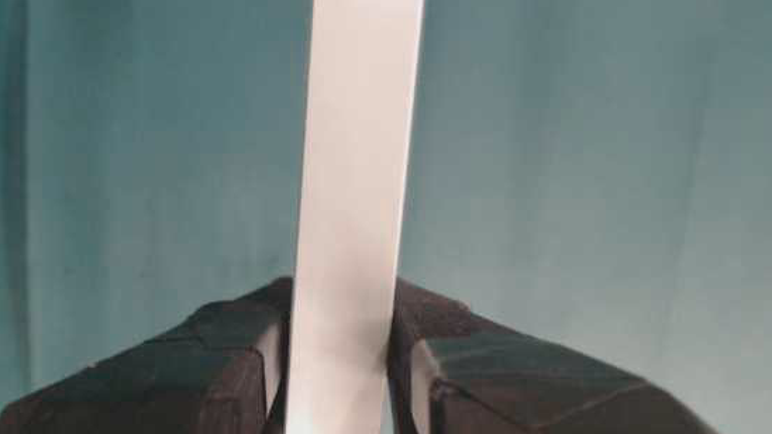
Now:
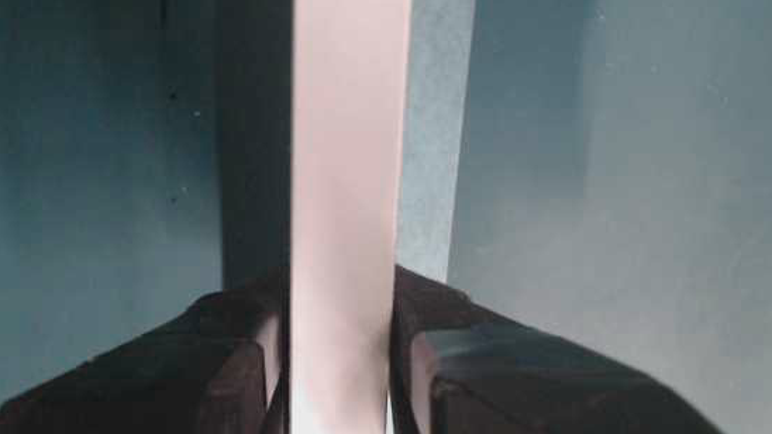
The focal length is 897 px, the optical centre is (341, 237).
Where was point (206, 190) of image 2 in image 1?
hidden
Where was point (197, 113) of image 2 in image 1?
hidden
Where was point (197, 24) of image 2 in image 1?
hidden
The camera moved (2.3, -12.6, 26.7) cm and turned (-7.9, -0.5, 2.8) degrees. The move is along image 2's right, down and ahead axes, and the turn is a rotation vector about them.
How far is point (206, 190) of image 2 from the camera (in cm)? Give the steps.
Match in image 1: hidden, so can't triangulate
Depth by eye ≈ 18.4 cm
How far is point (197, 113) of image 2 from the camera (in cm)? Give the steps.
Match in image 1: hidden, so can't triangulate
Depth by eye ≈ 17.8 cm
